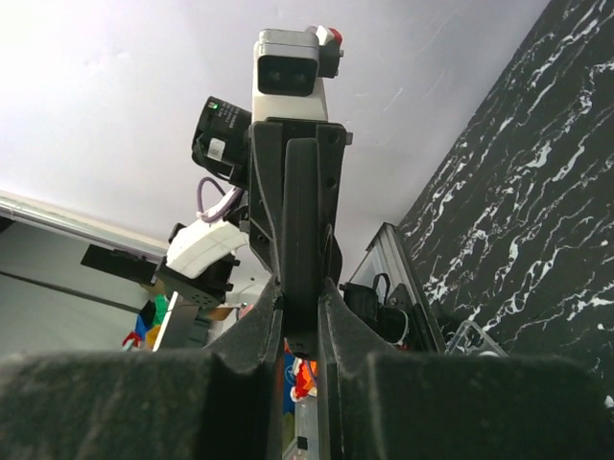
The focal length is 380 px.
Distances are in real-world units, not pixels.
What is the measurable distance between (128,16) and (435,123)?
63.4 centimetres

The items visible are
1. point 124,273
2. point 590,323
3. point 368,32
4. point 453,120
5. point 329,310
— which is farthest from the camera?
point 124,273

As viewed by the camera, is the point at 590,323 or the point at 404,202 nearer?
the point at 590,323

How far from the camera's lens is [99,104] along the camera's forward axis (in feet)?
2.552

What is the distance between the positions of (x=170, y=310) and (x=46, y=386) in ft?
3.783

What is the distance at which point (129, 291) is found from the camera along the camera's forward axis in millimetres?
3283

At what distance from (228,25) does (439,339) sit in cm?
67.0

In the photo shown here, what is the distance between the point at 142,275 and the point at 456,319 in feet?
2.618

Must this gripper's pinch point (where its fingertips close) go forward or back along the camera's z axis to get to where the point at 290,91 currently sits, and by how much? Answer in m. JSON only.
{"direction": "forward", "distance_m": 0.132}

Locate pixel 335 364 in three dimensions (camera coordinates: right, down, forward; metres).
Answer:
(0.005, 0.024, 0.068)

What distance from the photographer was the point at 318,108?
11.33 inches

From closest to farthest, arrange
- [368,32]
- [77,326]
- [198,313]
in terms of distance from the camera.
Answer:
[368,32], [198,313], [77,326]

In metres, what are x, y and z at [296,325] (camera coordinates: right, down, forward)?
(-0.003, 0.030, 0.123)

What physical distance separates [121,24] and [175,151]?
0.257m

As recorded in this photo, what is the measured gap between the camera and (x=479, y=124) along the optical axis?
2.300ft

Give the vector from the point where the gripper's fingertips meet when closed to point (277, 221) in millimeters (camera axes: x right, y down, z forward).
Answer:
(-19, -28, 105)

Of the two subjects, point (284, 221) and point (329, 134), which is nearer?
point (284, 221)

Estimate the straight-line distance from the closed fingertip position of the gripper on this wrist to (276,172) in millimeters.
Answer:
133

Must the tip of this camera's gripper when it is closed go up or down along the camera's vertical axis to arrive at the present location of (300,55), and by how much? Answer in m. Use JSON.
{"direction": "up", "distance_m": 0.140}

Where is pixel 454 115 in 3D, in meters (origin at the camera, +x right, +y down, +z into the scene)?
(0.304, -0.245, 0.774)

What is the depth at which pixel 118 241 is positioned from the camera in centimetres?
91.9

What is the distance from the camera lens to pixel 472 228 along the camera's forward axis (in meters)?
0.616

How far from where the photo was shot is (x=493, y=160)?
2.050ft

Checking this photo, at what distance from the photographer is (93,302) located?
3.127m

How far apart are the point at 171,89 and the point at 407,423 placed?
2.758ft

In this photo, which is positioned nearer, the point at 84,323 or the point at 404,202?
the point at 404,202

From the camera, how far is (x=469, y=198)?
65.1 centimetres
